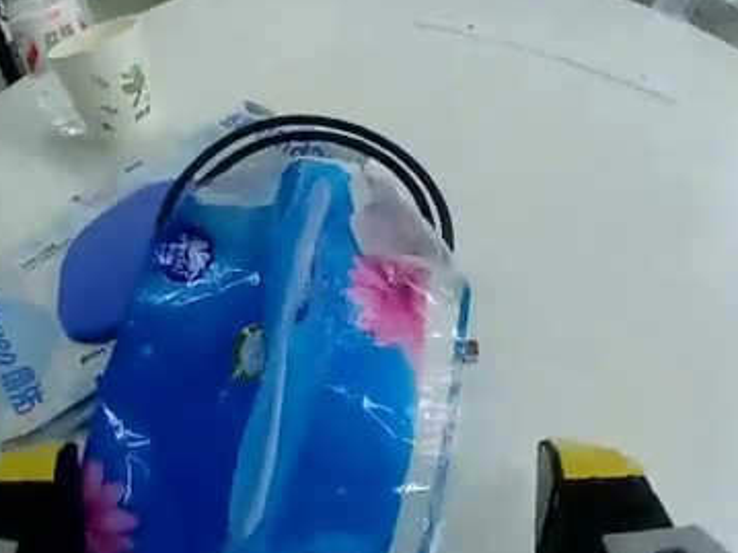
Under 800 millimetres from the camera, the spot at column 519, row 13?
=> yes
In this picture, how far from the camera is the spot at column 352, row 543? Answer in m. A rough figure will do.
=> approximately 0.08 metres
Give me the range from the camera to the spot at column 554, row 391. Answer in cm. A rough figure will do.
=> approximately 15 centimetres
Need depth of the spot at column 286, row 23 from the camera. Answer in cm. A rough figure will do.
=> approximately 42 centimetres
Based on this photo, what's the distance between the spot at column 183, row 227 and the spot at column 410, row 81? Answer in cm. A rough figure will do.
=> approximately 25 centimetres
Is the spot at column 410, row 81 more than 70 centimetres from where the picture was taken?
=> no
